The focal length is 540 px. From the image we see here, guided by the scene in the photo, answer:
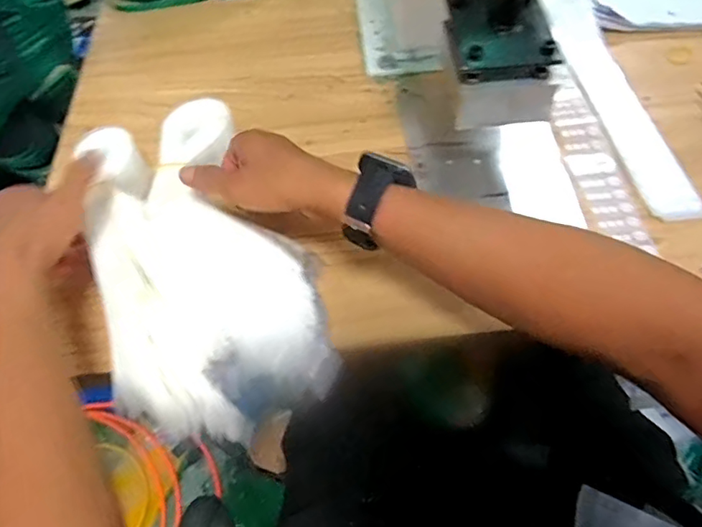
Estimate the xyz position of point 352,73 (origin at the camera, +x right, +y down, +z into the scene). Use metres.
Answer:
(0.001, -0.220, 0.622)

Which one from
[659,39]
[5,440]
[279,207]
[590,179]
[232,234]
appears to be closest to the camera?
[5,440]

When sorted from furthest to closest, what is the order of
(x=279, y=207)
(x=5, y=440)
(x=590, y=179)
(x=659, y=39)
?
(x=659, y=39) > (x=590, y=179) > (x=279, y=207) > (x=5, y=440)

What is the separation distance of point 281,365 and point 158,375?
0.089 metres

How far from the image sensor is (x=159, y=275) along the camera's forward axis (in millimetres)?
433

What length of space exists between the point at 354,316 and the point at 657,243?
10.68 inches

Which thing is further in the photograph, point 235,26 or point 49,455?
point 235,26

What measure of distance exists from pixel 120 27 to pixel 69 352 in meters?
0.471

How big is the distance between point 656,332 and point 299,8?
617 mm

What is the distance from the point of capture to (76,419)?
32.7 cm

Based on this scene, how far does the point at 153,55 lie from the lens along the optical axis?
67.8 cm

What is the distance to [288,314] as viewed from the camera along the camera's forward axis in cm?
40.5

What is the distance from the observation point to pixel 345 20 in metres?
0.684

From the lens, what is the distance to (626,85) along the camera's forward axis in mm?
588

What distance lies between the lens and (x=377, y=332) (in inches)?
18.54

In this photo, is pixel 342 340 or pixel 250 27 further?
pixel 250 27

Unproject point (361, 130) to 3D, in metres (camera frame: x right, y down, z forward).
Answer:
(0.011, -0.141, 0.569)

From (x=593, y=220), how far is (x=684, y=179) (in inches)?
3.94

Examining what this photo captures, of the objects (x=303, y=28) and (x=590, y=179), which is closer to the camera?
(x=590, y=179)

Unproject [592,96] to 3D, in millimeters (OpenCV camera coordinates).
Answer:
(260, -180, 576)

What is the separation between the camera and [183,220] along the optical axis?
1.499 feet

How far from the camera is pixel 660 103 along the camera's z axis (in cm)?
57.1

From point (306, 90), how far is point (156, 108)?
17.5cm
